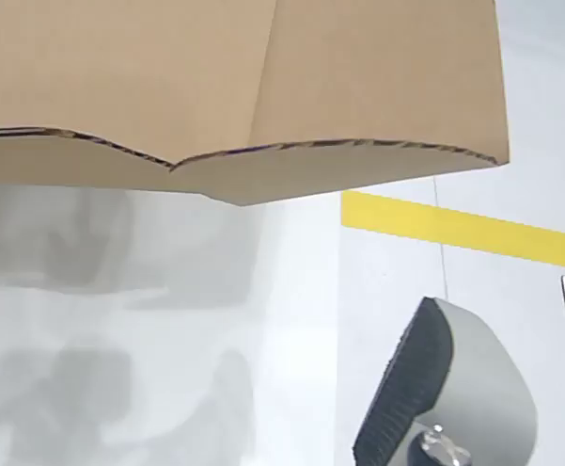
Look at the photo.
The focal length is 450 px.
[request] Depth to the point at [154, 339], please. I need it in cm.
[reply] About 24.2 cm.
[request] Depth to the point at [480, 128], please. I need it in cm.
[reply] About 12.5 cm.
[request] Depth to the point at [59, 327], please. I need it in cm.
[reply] About 22.9 cm.
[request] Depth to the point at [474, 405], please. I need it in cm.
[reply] About 8.4 cm.
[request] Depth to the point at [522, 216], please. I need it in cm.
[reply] About 124.5 cm.
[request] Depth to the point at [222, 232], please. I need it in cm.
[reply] About 28.4 cm.
